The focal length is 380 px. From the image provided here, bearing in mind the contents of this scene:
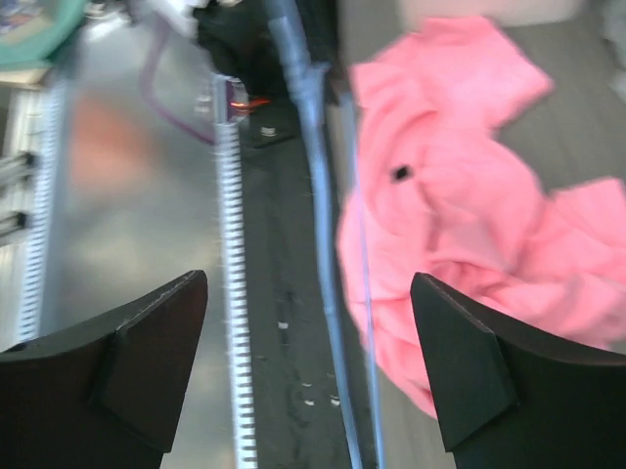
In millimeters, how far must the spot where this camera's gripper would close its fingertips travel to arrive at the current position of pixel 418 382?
239

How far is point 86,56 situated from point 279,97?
0.468 m

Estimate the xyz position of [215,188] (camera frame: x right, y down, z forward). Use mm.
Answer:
(-135, -63, 523)

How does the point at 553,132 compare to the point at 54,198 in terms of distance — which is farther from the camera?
the point at 54,198

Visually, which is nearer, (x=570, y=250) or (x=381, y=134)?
(x=570, y=250)

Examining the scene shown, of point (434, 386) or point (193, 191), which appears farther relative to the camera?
point (193, 191)

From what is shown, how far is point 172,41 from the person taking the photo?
2.112ft

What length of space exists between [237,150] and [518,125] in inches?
13.59

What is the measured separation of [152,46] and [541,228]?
66.5cm

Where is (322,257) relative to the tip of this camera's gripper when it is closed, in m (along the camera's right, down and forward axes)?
(0.012, 0.009, 0.293)

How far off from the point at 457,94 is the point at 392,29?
0.135m

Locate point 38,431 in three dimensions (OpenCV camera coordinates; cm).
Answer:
(-4.6, 3.3, 6.3)

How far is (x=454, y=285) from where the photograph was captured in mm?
323

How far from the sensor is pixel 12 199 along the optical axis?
68.5cm

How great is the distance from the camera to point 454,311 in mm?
105

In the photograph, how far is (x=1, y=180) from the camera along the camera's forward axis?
69.2 cm

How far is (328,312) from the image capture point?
1.387ft

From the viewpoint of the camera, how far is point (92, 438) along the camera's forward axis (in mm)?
75

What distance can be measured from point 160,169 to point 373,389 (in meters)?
0.427

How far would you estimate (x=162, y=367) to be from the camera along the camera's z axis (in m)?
0.107

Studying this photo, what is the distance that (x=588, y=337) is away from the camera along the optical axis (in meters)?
0.319

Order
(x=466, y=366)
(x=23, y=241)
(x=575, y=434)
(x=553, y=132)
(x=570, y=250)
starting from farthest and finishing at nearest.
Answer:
(x=23, y=241) > (x=553, y=132) > (x=570, y=250) > (x=466, y=366) > (x=575, y=434)

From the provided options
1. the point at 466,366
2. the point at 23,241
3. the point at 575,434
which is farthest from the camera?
the point at 23,241

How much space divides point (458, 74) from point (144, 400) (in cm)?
46.1

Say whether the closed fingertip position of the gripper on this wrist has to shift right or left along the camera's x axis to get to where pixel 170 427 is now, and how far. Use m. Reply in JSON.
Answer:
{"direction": "left", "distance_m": 0.041}

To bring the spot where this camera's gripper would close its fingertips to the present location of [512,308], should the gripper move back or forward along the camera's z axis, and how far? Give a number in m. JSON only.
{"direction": "forward", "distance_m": 0.160}

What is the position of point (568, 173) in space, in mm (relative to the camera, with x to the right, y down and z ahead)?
(249, -59, 371)
